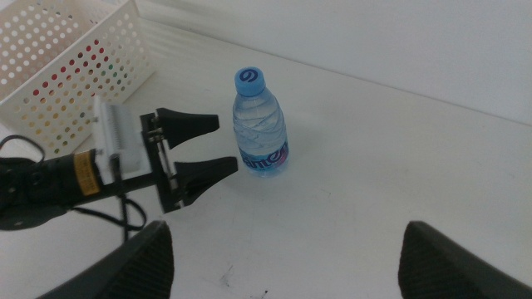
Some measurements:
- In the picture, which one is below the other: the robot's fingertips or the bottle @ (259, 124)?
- In the picture, the robot's fingertips are below the bottle @ (259, 124).
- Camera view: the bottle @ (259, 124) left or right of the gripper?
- Aligning the TCP with the bottle @ (259, 124) requires a shift to the left.
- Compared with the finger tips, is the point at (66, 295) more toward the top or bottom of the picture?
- The point at (66, 295) is nearer the bottom of the picture than the finger tips.
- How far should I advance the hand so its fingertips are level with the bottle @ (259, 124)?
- Counting only the direction the gripper points, the bottle @ (259, 124) is ahead of the jaw tips by 31.6 centimeters.
